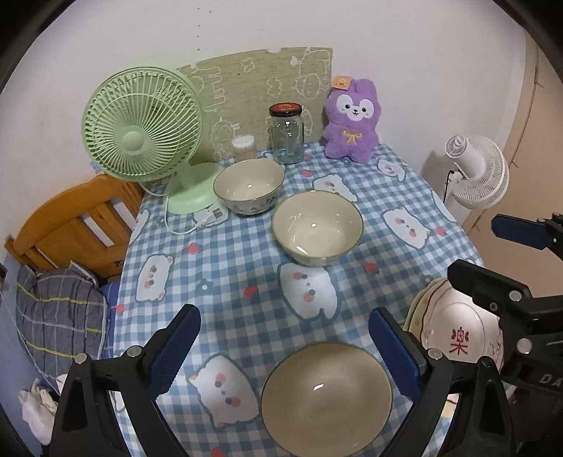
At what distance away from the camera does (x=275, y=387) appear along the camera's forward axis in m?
0.18

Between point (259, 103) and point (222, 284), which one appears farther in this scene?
point (259, 103)

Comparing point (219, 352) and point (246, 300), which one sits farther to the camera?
point (246, 300)

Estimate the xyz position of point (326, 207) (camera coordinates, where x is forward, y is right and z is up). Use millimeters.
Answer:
(332, 67, 61)

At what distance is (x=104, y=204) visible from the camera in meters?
0.48

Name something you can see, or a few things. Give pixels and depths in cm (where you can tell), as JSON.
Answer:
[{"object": "beige bowl", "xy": [326, 392], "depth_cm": 18.8}, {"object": "green desk fan", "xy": [144, 130], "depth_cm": 22.8}, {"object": "white floor fan", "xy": [475, 172]}, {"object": "wooden chair", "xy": [70, 225]}, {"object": "glass jar", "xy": [287, 135]}, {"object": "purple plush toy", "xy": [352, 121], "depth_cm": 42.2}]

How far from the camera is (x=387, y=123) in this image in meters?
0.54

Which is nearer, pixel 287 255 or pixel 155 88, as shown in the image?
pixel 155 88

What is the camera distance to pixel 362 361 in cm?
18.1

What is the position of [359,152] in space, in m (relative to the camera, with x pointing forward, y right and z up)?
(0.465, 0.183, 0.227)

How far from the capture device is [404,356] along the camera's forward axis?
69 mm

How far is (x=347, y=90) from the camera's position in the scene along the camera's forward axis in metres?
0.40

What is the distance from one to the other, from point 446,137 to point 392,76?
0.39m

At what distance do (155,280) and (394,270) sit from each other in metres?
0.41

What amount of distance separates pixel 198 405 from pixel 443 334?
34.2 cm

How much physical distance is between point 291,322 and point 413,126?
2.349 feet

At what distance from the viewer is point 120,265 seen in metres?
0.71

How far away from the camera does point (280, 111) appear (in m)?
0.39
